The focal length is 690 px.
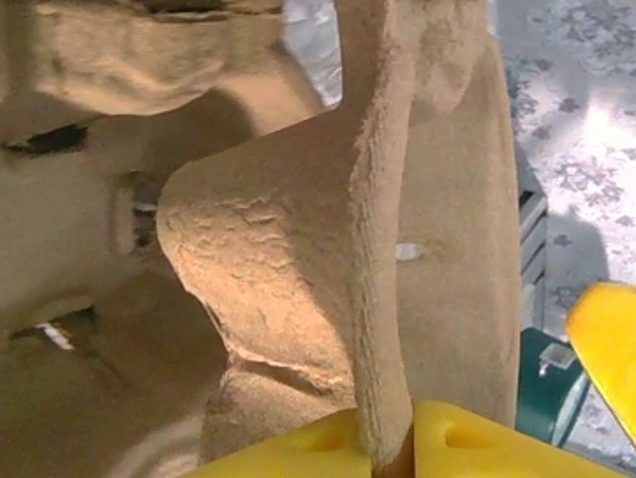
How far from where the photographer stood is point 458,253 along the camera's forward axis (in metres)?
0.16

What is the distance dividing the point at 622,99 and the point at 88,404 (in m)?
0.39

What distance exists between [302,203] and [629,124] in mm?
415

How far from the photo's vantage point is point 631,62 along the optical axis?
41.7cm

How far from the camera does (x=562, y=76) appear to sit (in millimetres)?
451

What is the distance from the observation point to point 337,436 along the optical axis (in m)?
0.08

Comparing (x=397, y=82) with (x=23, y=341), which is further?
(x=23, y=341)

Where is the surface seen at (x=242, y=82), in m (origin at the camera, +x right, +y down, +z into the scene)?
(-0.017, -0.036, 0.160)

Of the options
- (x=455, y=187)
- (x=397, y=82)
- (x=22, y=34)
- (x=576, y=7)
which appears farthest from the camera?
(x=576, y=7)

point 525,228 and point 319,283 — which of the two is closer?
point 319,283

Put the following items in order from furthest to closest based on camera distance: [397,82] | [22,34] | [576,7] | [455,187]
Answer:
[576,7], [455,187], [22,34], [397,82]

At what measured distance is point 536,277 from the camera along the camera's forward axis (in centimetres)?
54.7

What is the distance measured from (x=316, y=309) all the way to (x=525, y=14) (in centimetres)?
40.9

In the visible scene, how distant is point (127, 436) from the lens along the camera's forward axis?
0.16 metres

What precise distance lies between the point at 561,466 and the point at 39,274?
135 millimetres

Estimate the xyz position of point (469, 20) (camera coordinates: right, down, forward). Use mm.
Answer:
(25, -36, 110)

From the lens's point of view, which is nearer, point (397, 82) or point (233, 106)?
point (397, 82)

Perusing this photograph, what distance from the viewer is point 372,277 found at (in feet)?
0.25

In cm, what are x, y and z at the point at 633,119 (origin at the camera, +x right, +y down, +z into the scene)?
(20.9, -7.9, 43.7)

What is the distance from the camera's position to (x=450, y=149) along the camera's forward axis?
15.2 cm

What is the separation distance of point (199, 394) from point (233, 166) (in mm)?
82

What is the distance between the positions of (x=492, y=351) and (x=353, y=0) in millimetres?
104

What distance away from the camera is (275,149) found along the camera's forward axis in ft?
0.33
